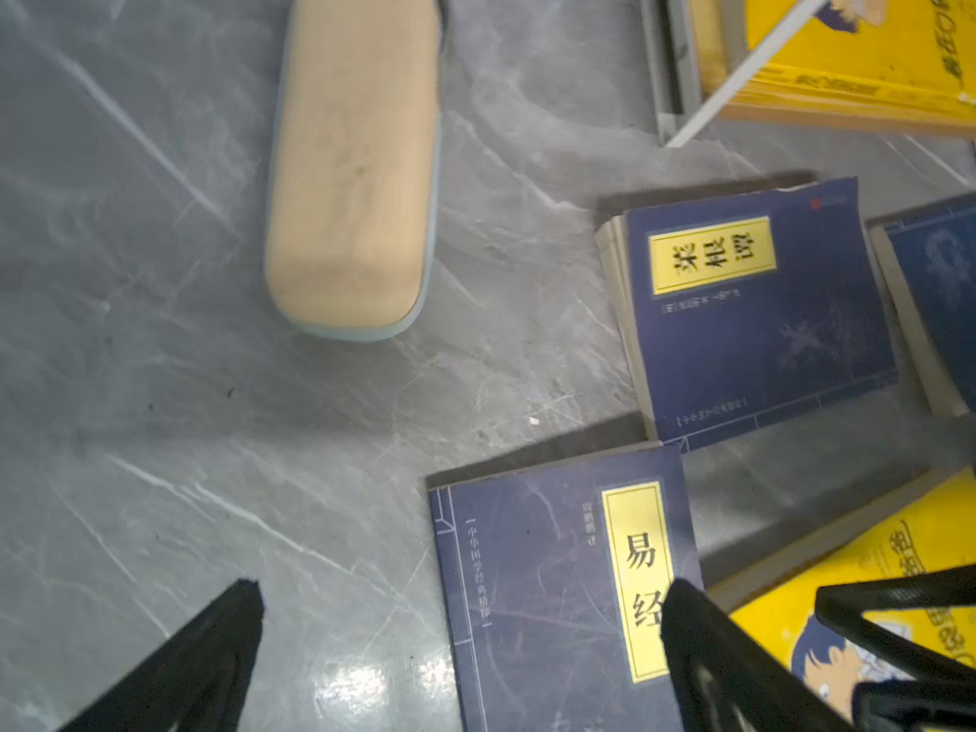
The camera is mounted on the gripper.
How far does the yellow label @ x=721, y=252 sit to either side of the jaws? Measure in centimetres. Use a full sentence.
The horizontal offset in the image from the tool tip to the yellow label @ x=721, y=252 is 15.5 centimetres to the right.
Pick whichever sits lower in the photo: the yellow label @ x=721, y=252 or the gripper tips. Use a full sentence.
In the photo, the gripper tips appear lower than the yellow label @ x=721, y=252.
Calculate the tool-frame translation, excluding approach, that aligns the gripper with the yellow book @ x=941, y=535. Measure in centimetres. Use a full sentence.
The alignment correction needed for the yellow book @ x=941, y=535 in the gripper frame is 28.6 centimetres to the right and 10.2 centimetres down.
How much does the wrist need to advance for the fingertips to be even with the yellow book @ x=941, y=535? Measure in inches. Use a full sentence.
Along the gripper's pointing direction, the yellow book @ x=941, y=535 lies ahead of the fingertips by 4.4 inches.
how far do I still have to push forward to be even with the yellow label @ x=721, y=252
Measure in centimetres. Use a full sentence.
The along-axis distance from the fingertips to the yellow label @ x=721, y=252 works out to 18.1 centimetres.
